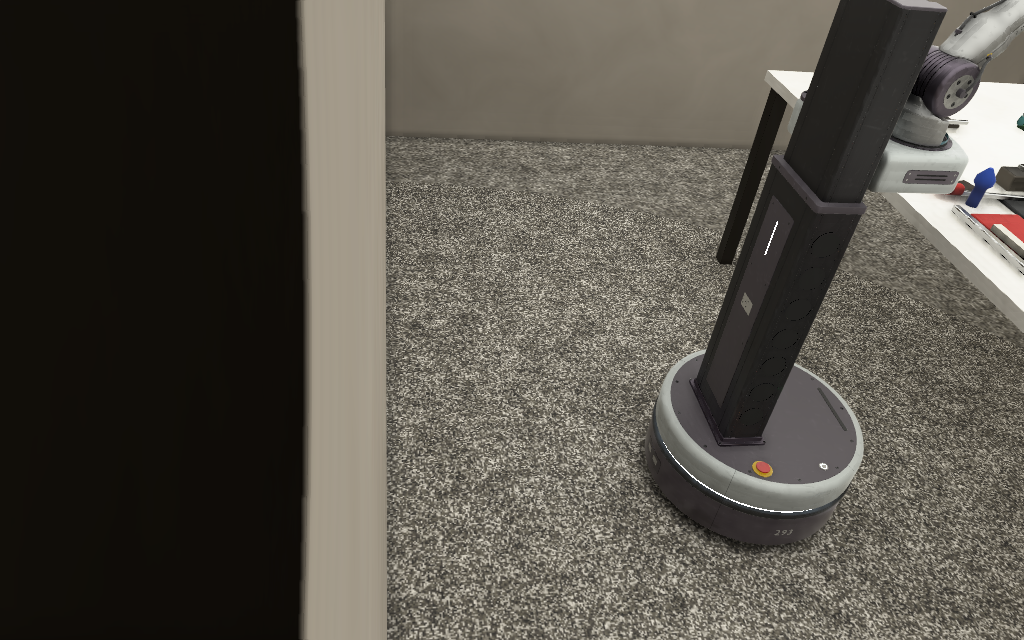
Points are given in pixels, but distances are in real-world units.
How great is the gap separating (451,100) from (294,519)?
283.6cm

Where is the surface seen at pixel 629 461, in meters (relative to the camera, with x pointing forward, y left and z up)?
(2.046, -0.323, -0.390)

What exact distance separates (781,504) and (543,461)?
2.012ft

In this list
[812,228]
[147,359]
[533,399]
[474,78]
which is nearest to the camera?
[147,359]

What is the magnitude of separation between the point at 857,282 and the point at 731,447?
142.9cm

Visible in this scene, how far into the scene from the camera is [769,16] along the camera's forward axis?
3335 millimetres

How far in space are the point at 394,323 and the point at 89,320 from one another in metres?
2.16

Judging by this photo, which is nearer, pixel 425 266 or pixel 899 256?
pixel 425 266

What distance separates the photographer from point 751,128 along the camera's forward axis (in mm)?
3680

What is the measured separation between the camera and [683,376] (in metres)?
1.98

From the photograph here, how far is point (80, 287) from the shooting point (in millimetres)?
251

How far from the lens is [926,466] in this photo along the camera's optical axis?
2.15 meters

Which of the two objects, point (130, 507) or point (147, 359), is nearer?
point (130, 507)

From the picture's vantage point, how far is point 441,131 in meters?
3.47

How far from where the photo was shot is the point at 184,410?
38.0 centimetres

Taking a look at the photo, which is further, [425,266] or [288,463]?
[425,266]

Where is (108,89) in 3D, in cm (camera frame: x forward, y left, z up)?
(27.7, 15.1, 8.6)

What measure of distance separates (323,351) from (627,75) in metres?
3.62

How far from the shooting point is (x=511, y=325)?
2.46m

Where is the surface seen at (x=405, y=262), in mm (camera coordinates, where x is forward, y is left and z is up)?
(2676, 384, 207)

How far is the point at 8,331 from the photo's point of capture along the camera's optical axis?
8.00 inches

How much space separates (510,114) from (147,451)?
10.855 ft

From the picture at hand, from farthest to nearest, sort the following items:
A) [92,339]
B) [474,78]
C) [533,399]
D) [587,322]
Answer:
[474,78], [587,322], [533,399], [92,339]
